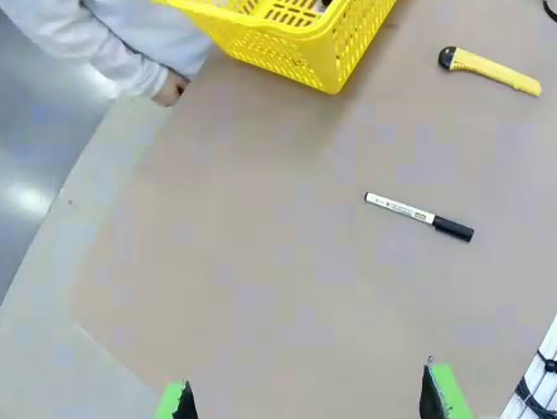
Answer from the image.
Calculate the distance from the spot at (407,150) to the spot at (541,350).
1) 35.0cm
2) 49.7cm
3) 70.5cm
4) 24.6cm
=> 1) 35.0cm
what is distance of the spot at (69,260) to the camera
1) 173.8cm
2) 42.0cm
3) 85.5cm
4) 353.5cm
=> 1) 173.8cm
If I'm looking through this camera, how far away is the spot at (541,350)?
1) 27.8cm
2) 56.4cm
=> 2) 56.4cm
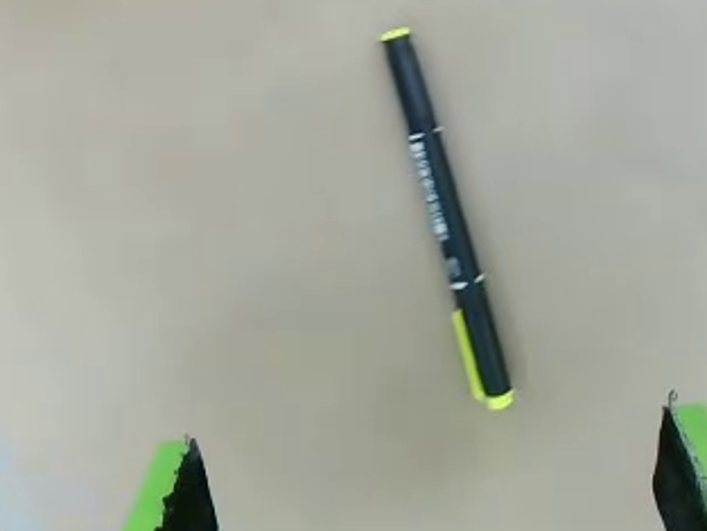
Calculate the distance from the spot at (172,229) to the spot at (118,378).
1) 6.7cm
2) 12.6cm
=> 1) 6.7cm
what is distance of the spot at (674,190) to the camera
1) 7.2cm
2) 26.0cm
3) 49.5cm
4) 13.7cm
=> 2) 26.0cm
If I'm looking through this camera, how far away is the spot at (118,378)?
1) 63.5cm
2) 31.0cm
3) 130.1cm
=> 2) 31.0cm
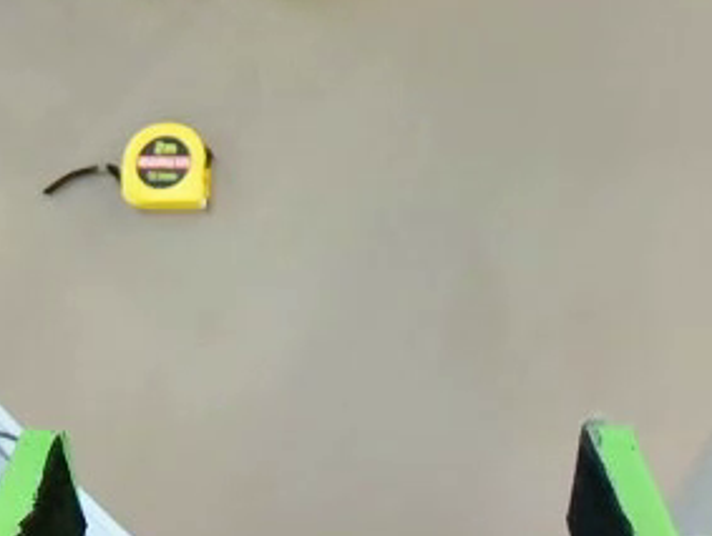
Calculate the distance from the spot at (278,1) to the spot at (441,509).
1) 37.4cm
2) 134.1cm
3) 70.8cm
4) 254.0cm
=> 1) 37.4cm
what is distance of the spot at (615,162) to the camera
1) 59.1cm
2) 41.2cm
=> 1) 59.1cm
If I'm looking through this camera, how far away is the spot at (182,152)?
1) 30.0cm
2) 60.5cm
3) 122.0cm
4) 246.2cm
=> 2) 60.5cm
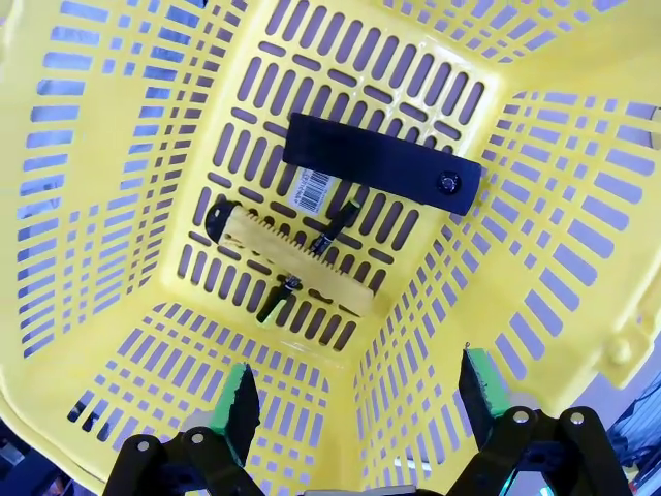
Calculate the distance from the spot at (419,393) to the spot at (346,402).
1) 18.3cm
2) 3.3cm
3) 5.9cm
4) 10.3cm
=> 4) 10.3cm
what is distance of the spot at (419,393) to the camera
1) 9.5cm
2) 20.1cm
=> 2) 20.1cm
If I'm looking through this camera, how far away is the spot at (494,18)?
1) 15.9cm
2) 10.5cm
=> 1) 15.9cm
